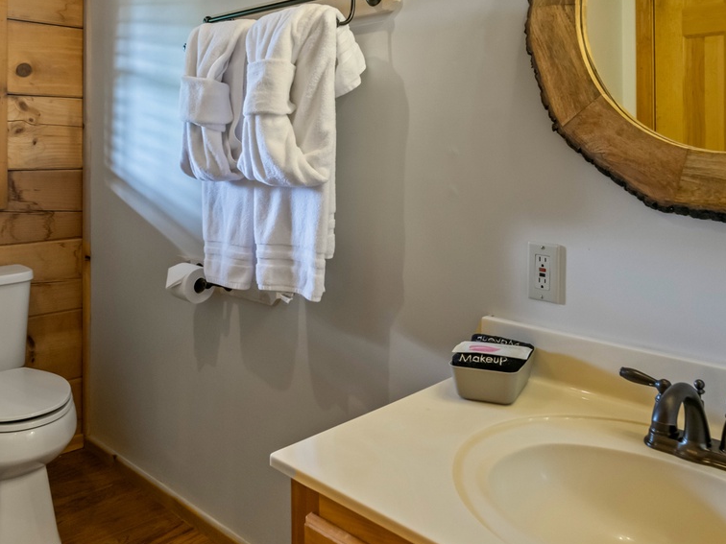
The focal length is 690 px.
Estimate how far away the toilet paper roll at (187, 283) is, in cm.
195.6
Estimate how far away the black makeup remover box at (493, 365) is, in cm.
118.8
